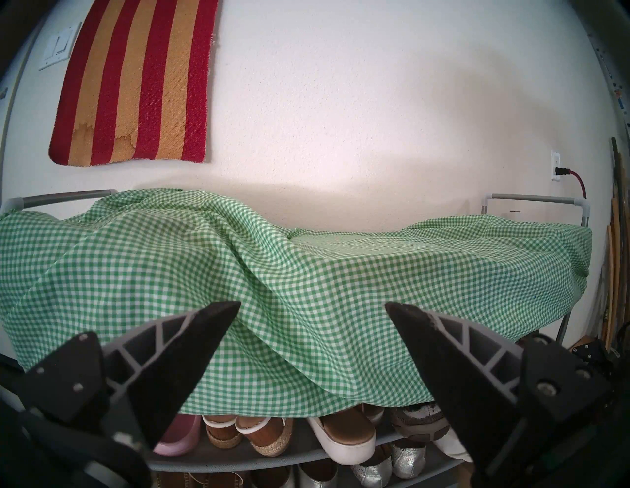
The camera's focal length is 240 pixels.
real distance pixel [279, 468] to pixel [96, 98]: 31 inches.
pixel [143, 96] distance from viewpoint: 16 inches.
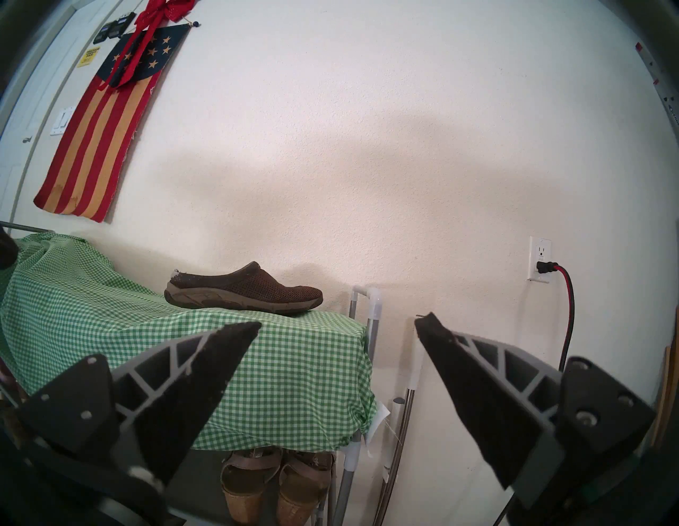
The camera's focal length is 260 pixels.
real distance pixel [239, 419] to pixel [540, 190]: 33 inches.
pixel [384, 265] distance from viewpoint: 24 inches.
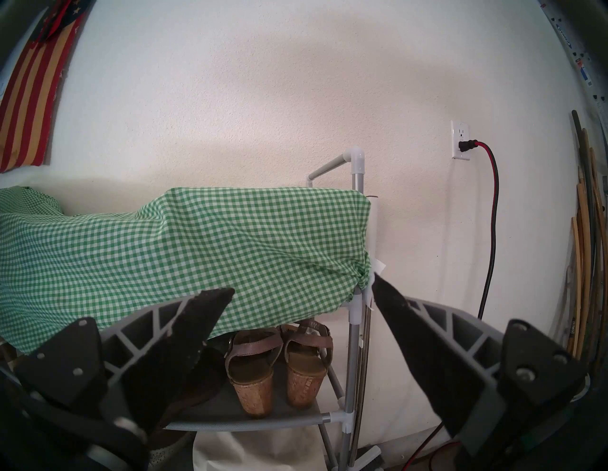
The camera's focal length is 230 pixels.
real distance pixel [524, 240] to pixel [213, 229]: 39 inches.
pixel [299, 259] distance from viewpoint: 9 inches.
